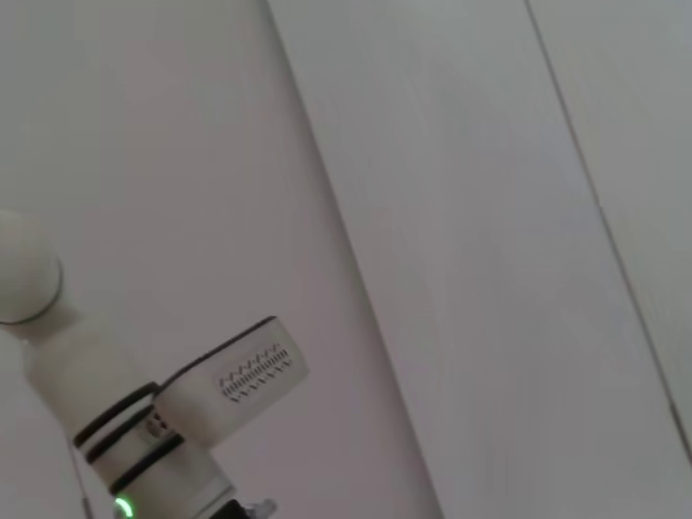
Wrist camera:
Along the camera's viewing axis, the spot at pixel (51, 487) is 778 mm out.
From the look of it, the spot at pixel (610, 282) is 583 mm from the camera.
Seen from the camera, the spot at pixel (51, 329) lies at a depth of 452 mm.
